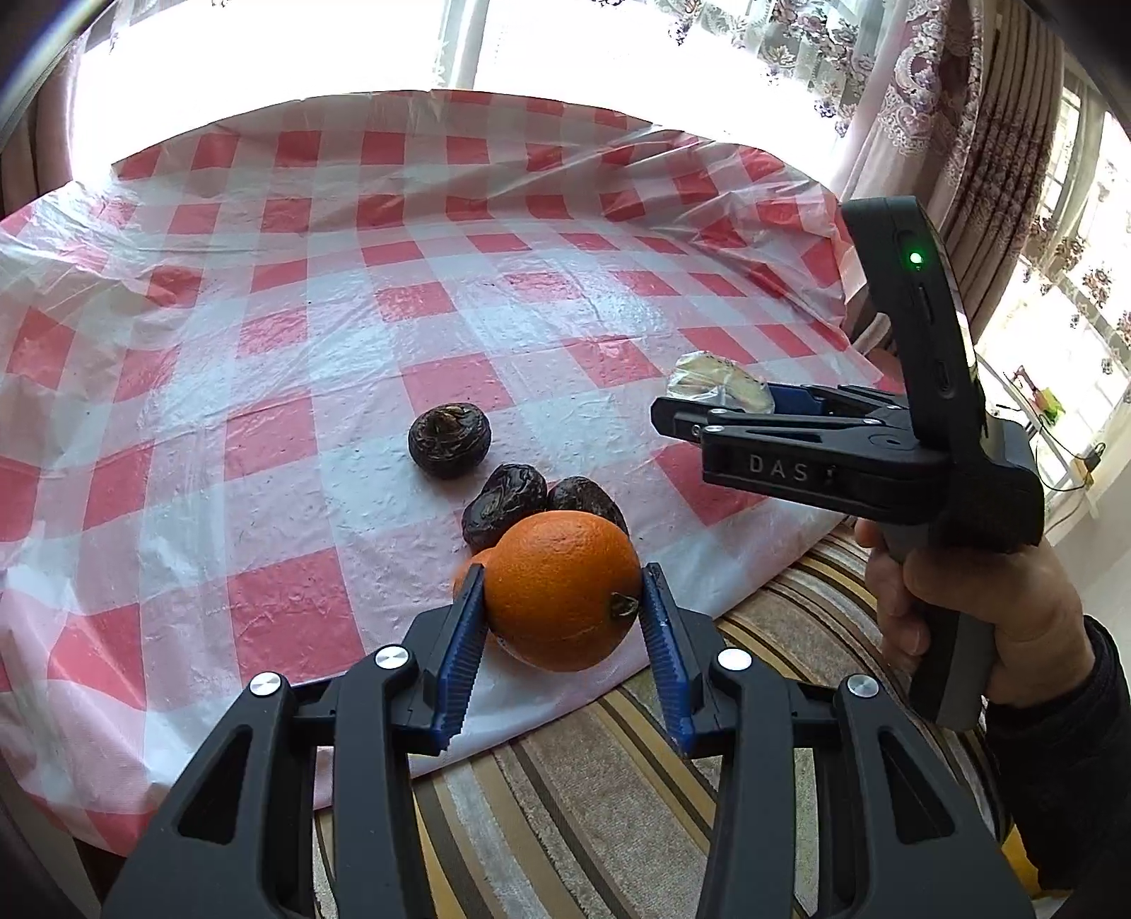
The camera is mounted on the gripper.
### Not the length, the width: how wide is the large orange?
0.042 meters, roughly.

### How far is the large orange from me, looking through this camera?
Close to 0.102 meters.

